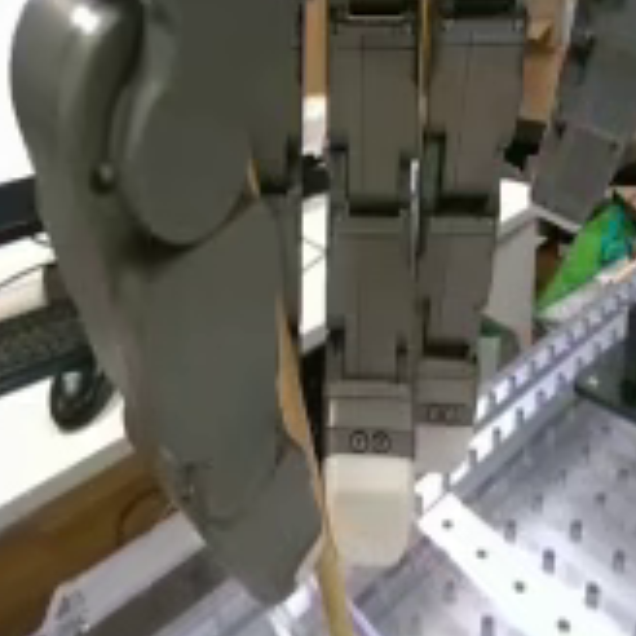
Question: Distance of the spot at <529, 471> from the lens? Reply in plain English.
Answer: Approximately 0.330 m.

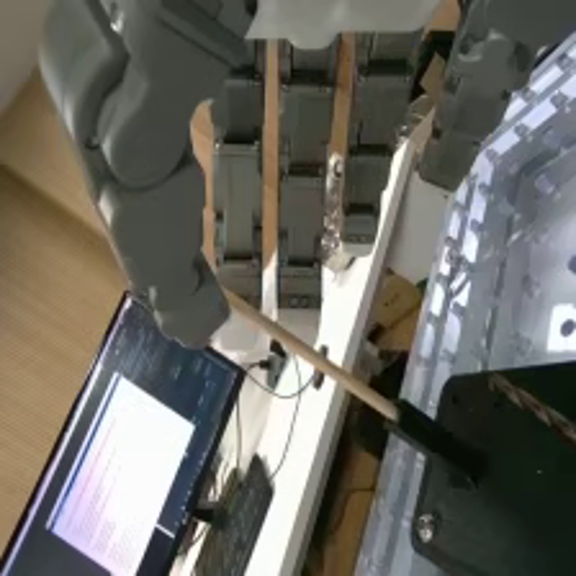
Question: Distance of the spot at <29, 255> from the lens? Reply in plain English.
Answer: Approximately 2.277 m.

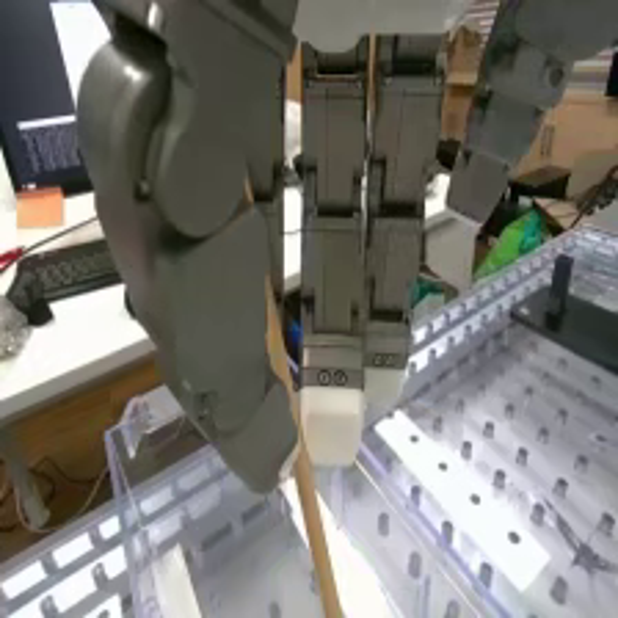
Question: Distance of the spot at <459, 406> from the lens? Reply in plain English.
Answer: Approximately 0.293 m.

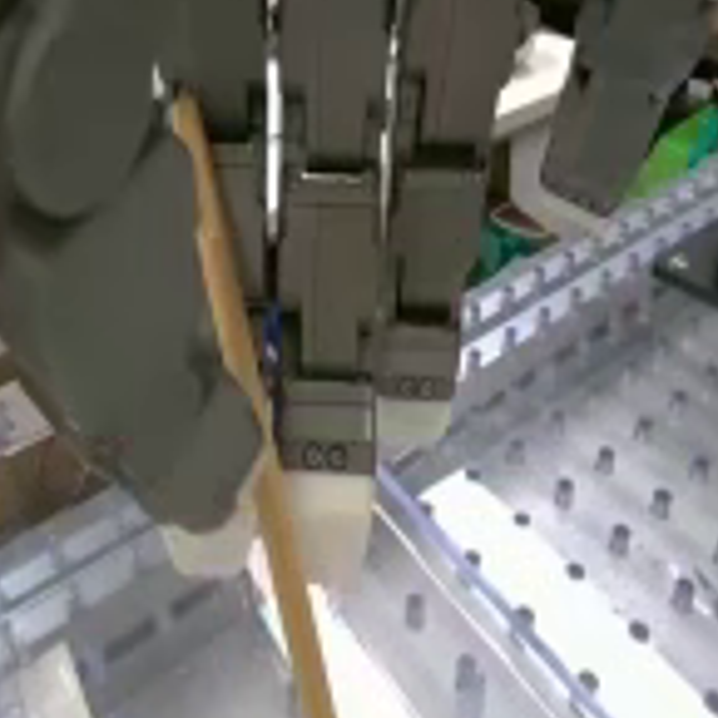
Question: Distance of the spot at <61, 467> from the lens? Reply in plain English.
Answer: Approximately 0.224 m.

